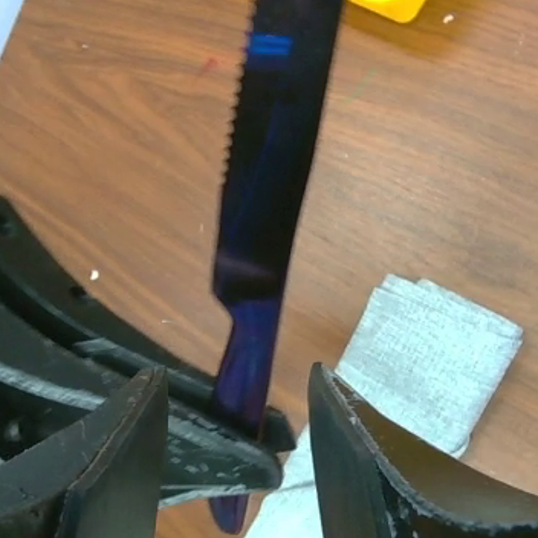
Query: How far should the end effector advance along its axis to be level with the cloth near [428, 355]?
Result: 11.6 centimeters ahead.
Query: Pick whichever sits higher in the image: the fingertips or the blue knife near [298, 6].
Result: In the image, the blue knife near [298, 6] appears higher than the fingertips.
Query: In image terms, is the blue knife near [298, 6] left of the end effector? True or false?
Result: false
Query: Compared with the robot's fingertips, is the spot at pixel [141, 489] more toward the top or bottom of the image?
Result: The spot at pixel [141, 489] is closer to the bottom edge than the robot's fingertips.
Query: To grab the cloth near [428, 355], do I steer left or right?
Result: Right, no doubt.
